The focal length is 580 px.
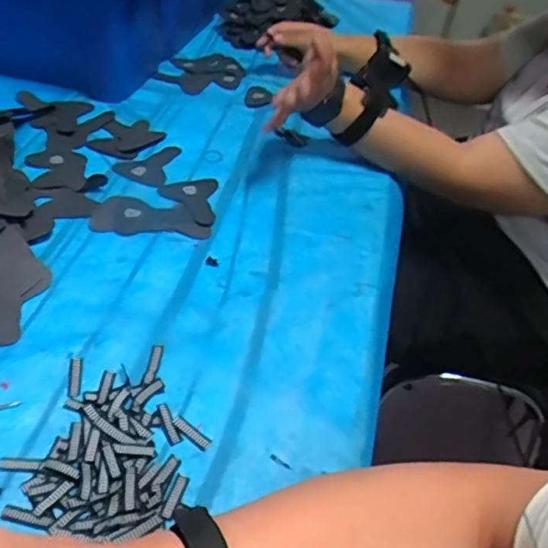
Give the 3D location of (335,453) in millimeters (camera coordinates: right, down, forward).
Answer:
(47, 139, 456)

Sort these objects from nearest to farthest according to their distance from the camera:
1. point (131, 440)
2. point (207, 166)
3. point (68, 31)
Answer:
1. point (131, 440)
2. point (207, 166)
3. point (68, 31)

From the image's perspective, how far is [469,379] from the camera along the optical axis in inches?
35.67

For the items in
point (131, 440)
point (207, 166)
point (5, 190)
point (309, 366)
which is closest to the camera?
point (131, 440)

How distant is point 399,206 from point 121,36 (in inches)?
18.16

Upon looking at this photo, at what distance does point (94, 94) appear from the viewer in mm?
904

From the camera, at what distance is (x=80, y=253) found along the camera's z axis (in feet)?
1.942

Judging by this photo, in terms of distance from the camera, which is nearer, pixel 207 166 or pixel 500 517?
pixel 500 517

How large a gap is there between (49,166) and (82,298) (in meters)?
0.247

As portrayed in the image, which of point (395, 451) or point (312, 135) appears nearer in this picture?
point (312, 135)

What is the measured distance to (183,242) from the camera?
62.2 centimetres

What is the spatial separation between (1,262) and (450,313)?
1.954 feet

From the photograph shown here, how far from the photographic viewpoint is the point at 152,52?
3.004 ft

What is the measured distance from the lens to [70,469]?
41.6cm

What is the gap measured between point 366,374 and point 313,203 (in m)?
0.244

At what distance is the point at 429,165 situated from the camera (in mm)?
754

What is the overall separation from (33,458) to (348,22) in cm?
101.6

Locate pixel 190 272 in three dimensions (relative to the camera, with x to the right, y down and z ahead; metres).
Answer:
(-0.085, -0.002, 0.590)

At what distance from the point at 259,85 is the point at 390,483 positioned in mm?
681

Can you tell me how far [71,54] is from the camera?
33.76 inches

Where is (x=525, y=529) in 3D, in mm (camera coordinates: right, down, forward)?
(147, 150, 354)

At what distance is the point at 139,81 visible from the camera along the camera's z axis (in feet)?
2.958

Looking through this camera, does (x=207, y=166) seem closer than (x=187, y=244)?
No
